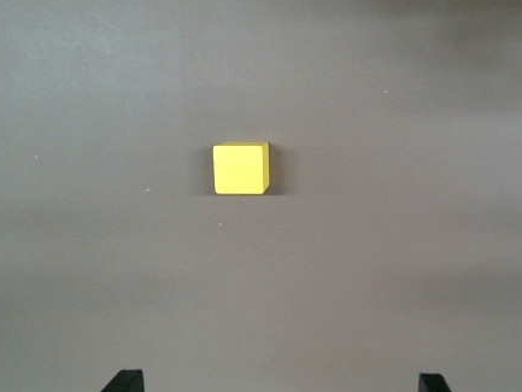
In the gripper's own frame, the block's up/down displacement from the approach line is 7.0cm up.
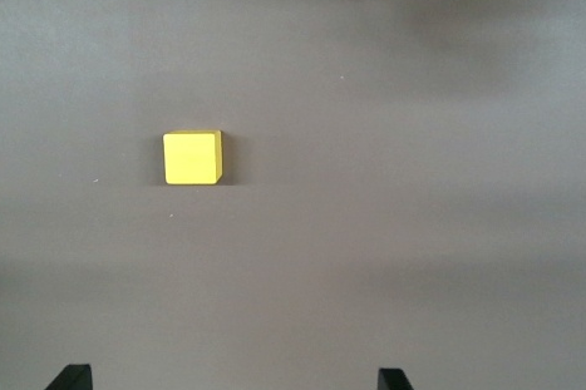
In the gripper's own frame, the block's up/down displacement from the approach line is 7.0cm up.
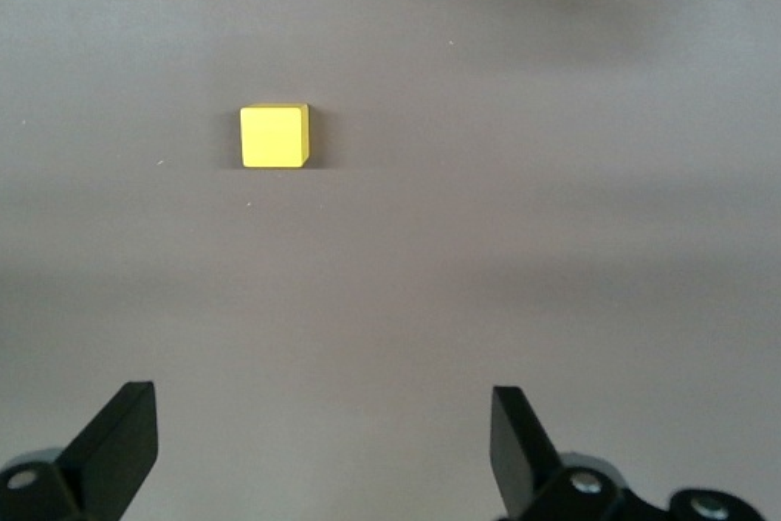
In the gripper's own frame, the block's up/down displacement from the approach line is 7.0cm up.
